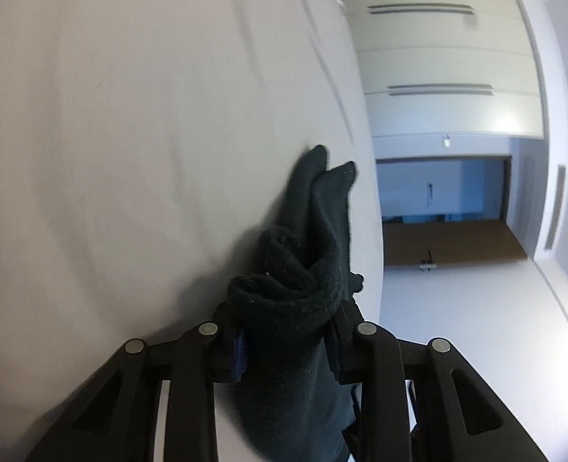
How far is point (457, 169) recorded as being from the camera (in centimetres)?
248.0

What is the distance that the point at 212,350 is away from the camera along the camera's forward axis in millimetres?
76

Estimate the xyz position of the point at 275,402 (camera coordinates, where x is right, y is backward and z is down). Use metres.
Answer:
(-0.005, -0.108, 0.089)

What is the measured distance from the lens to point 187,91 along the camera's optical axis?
9.7 cm

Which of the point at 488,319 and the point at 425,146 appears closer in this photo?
the point at 488,319

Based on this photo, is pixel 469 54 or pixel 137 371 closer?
pixel 137 371

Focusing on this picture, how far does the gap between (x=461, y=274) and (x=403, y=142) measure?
138.7cm

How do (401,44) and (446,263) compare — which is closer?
(401,44)

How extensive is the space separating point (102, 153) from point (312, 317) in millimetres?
93

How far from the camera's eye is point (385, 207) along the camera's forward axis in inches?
124.01

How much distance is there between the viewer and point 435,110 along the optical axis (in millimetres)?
1645

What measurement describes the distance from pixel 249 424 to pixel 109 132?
166 mm

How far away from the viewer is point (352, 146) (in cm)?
56.2

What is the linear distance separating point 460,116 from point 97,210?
2.351 metres

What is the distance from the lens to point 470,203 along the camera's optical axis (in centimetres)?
258.5

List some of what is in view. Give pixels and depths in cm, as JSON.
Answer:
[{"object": "brown wooden door", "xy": [448, 243], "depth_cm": 221.4}]

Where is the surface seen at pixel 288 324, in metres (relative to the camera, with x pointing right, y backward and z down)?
(0.002, -0.088, 0.034)

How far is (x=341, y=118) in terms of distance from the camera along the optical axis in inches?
17.89
